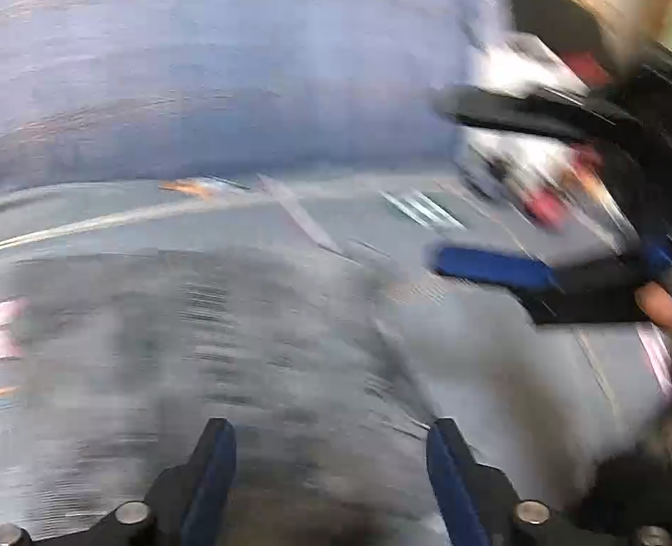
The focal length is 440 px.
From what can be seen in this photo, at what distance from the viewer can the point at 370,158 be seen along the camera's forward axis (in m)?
0.636

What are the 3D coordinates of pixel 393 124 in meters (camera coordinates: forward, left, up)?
(0.631, -0.085, 0.222)

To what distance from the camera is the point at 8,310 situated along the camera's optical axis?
0.256 meters

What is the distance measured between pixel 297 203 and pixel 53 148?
297mm

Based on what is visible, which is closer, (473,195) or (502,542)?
(502,542)

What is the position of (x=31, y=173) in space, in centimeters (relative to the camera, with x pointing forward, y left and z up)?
(41.8, 35.3, 12.5)

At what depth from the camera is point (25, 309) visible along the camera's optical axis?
258mm

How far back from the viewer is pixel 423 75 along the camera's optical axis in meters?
0.623

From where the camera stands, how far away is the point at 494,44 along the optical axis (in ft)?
2.085

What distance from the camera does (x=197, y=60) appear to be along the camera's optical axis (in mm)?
467

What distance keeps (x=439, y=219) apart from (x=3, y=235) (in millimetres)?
473

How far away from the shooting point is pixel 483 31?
63.7 centimetres

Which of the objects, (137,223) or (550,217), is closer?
(137,223)

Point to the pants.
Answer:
(235, 361)

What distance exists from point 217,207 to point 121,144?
15.9 cm

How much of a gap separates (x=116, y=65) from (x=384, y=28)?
0.367m

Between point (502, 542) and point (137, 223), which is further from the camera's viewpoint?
point (137, 223)

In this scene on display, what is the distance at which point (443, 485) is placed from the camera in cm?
9.8
